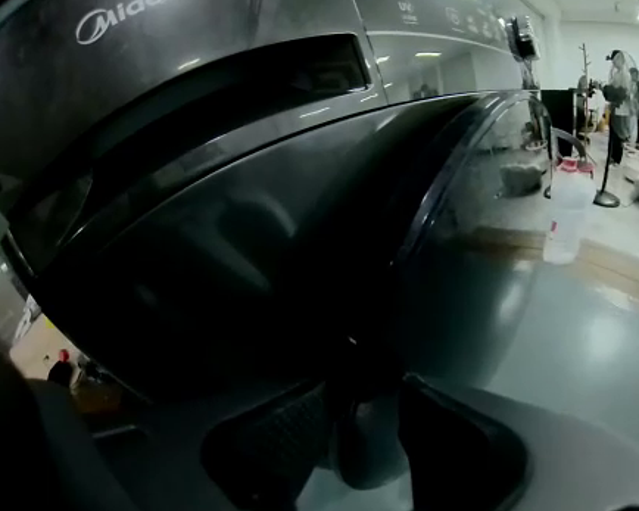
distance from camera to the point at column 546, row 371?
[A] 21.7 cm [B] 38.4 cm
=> B
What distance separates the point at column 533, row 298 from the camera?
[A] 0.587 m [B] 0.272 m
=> A
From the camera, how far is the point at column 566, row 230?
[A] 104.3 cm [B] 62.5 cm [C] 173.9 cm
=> B
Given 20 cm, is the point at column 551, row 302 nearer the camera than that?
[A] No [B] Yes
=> A
